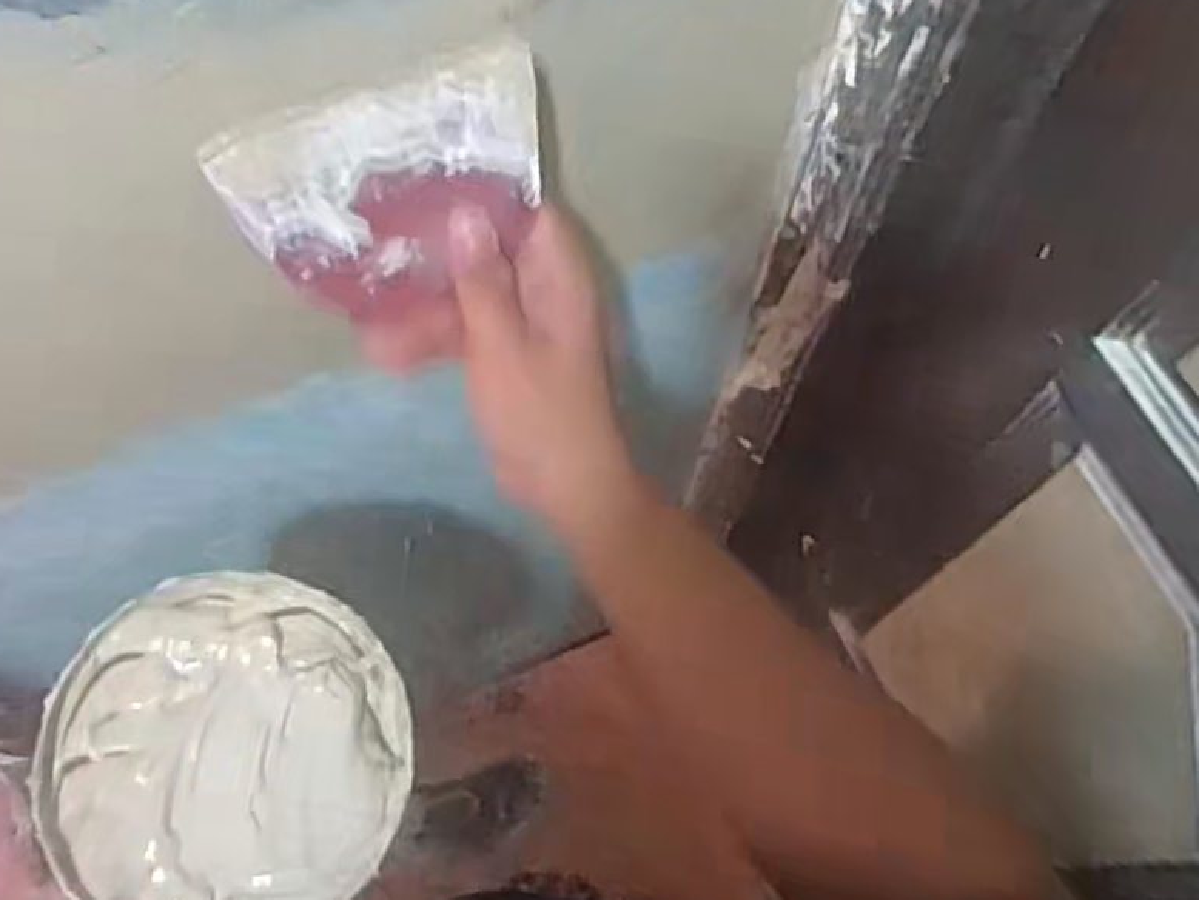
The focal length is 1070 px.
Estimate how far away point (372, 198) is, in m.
0.411
